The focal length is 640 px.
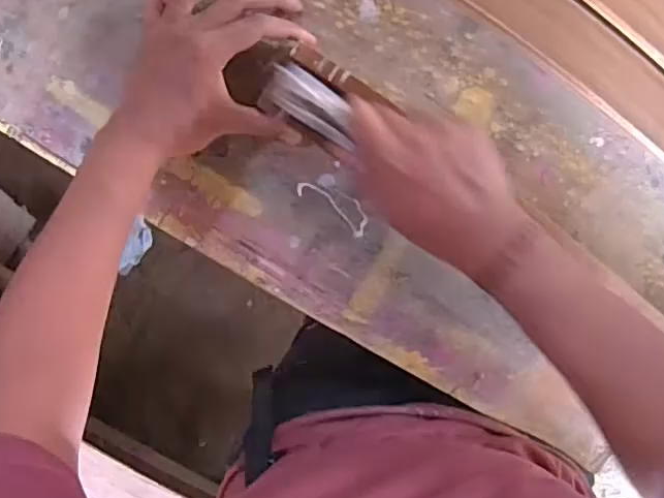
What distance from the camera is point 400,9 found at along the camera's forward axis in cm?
50.1

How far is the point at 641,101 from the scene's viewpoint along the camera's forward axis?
1.628 ft

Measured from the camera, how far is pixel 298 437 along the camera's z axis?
563 millimetres

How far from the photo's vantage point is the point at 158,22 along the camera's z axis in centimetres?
47.4

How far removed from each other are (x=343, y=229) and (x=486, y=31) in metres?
0.213

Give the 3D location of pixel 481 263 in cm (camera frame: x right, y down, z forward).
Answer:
(10.2, 1.0, 42.6)

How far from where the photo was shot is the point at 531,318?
0.422 metres

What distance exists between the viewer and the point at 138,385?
1416mm

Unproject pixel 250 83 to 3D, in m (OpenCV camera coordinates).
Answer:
(-0.065, -0.134, 0.499)

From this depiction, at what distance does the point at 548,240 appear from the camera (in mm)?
423

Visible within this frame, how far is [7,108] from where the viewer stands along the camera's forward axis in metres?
0.501

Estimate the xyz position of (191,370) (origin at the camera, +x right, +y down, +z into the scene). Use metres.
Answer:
(-0.328, 0.289, 1.459)

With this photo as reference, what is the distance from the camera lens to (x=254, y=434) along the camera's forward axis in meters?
0.575
